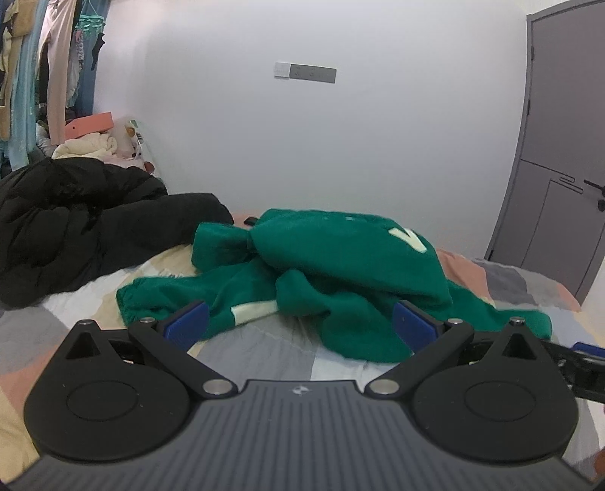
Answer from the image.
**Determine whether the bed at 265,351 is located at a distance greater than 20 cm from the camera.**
yes

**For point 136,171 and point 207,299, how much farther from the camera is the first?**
32 cm

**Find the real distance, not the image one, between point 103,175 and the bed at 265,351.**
60 cm

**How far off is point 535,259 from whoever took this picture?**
117 cm

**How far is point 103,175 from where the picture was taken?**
58 cm

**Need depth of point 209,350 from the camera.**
35 cm

